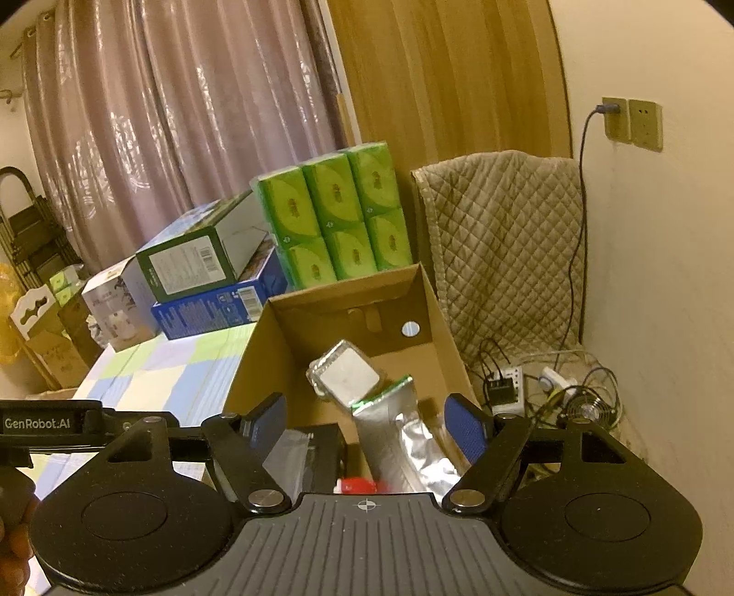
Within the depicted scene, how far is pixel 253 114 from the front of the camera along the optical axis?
130.7cm

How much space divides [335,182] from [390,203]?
116mm

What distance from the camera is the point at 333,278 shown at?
65.8 cm

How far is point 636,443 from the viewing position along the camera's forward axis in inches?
21.47

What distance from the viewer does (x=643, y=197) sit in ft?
1.53

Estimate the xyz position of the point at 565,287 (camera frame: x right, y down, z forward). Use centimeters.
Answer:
(50.5, -7.7, 76.2)

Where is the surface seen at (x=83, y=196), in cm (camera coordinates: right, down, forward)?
(-161.7, -69.5, 139.1)

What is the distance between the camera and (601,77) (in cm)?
44.2

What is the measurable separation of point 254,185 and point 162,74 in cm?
128.0

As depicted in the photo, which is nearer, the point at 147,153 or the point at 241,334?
the point at 241,334

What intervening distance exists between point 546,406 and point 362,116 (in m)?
0.75

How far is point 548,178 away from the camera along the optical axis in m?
0.65

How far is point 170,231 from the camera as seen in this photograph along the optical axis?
638 millimetres

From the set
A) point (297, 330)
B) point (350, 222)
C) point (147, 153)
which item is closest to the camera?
point (297, 330)

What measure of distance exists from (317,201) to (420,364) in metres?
0.33

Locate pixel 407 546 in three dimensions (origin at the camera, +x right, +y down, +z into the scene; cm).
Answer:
(0.7, 3.7, 4.6)

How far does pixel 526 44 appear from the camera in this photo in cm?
52.4

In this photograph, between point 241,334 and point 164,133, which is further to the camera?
point 164,133

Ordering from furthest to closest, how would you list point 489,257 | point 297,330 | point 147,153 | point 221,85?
point 147,153 > point 221,85 > point 489,257 > point 297,330

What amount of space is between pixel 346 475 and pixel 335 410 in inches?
4.15

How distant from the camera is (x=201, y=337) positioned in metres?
0.67

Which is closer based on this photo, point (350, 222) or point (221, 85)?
point (350, 222)

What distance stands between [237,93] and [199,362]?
1.30m
